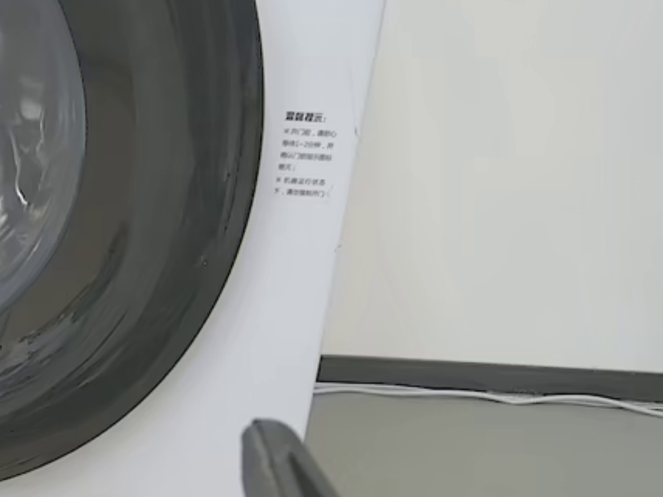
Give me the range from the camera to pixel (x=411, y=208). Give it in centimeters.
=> Roughly 100.1 centimeters from the viewpoint.
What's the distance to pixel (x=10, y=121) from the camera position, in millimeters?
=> Roughly 413 millimeters from the viewpoint.
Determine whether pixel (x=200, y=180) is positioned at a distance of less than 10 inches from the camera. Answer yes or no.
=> No
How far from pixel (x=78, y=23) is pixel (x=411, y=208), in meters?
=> Roughly 0.662 meters.
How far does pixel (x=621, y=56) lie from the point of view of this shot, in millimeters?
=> Roughly 968 millimeters from the viewpoint.
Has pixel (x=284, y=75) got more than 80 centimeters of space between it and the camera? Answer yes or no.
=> No
